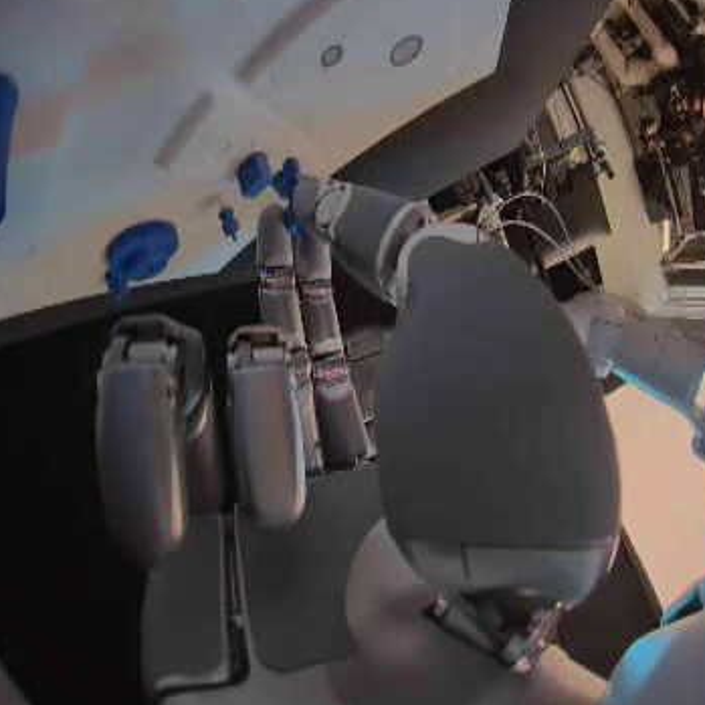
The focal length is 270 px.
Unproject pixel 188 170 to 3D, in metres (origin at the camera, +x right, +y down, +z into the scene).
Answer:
(-0.107, -0.089, 0.140)

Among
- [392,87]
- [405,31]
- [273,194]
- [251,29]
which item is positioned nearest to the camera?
[251,29]

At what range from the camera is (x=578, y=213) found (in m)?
1.037

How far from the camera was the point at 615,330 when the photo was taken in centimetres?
32.7

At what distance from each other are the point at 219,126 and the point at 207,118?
0.010m

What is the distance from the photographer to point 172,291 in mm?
337

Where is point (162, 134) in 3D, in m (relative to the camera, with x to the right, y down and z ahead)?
(-0.102, -0.086, 0.103)

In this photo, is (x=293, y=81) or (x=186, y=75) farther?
(x=293, y=81)

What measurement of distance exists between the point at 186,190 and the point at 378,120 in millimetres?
159

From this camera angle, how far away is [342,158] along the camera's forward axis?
229 mm

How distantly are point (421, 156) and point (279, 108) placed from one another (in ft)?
0.814

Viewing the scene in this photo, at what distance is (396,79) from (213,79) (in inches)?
4.91

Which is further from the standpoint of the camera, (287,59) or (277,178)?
(277,178)

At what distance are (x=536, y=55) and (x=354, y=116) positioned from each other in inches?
8.14

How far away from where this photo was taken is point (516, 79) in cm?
20.1

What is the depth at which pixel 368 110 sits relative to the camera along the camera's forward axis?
0.562 ft

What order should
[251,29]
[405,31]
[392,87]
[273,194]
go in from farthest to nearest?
1. [273,194]
2. [392,87]
3. [405,31]
4. [251,29]

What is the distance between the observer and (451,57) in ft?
0.467

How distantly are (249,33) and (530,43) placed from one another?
24.5cm

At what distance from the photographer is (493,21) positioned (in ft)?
0.370

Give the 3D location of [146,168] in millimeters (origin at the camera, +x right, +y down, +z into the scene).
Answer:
(-123, -80, 117)

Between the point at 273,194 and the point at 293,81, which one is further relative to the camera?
the point at 273,194

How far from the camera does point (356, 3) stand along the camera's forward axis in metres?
0.081
